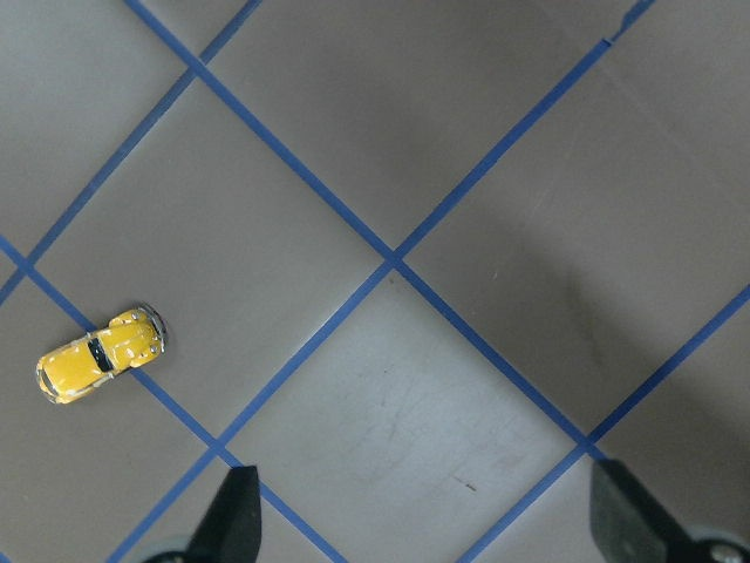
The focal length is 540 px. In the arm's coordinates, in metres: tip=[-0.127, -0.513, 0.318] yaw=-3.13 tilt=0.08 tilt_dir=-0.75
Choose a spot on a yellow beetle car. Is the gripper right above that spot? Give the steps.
Yellow beetle car: at (134, 339)
Going straight down, the gripper lands at: (417, 327)
Offset right in the picture ≈ -0.248 m
Offset up in the picture ≈ -0.004 m
Picture right, in the arm's axes = (cos(yaw), sin(yaw)) = (cos(-3.13), sin(-3.13)) = (-1.000, -0.012)
Picture up, in the arm's axes = (-sin(yaw), cos(yaw)) = (0.012, -1.000)
Move = offset right · picture right + offset up · picture up = -0.248 · (-1.000, -0.012) + (-0.004) · (0.012, -1.000) = (0.248, 0.007) m
Goal = tip + move = (-0.127, -0.513) + (0.248, 0.007) = (0.121, -0.506) m
Length of the move = √(0.248² + 0.007²) = 0.248 m
Lined up (within 0.02 m)? 0.248 ≥ 0.02, so no
